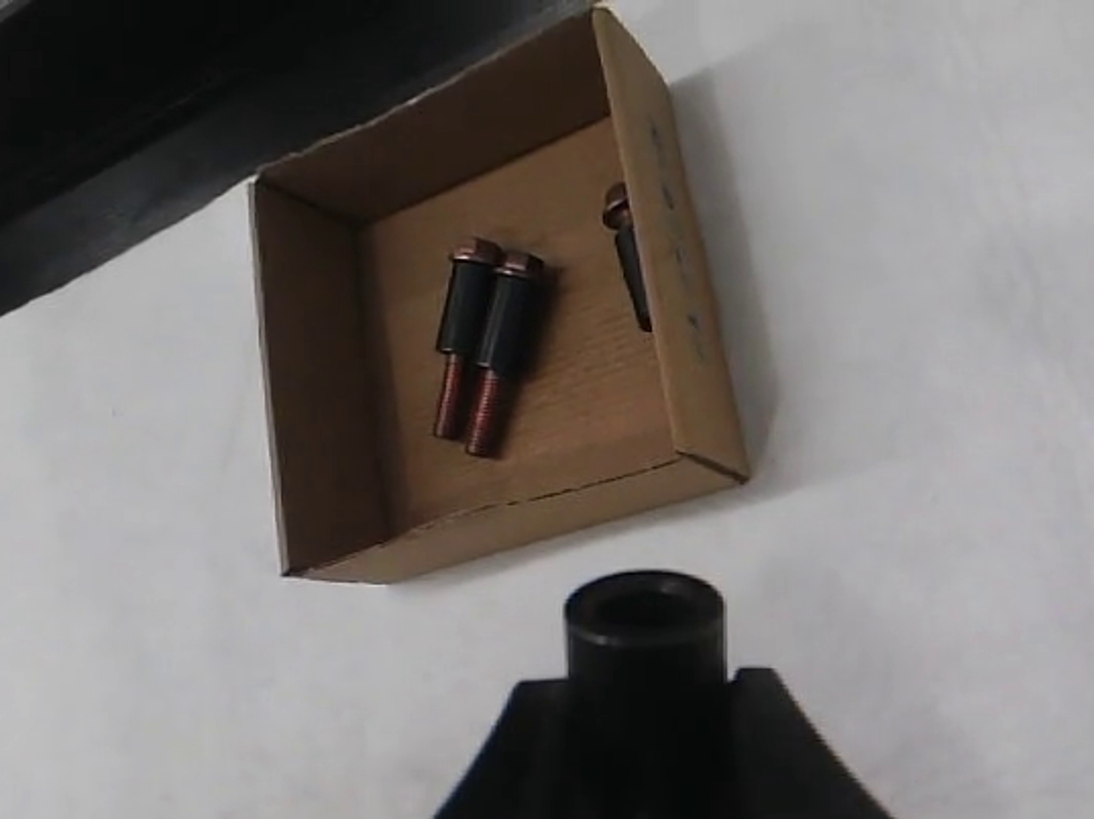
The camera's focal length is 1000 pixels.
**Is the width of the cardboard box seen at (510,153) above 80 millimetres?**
yes

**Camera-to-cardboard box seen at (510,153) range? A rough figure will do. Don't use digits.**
three hundred sixty-five millimetres

